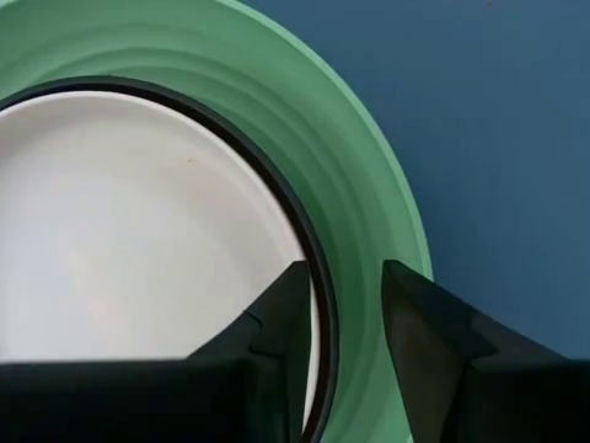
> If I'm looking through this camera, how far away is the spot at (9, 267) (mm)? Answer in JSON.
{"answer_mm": 170}
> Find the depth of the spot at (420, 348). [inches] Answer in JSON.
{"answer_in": 3.1}
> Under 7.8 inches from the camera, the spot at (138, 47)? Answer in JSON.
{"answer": true}
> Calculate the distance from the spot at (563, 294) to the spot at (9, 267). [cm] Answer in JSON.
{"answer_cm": 22.7}
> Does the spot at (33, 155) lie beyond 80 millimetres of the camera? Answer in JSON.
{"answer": true}
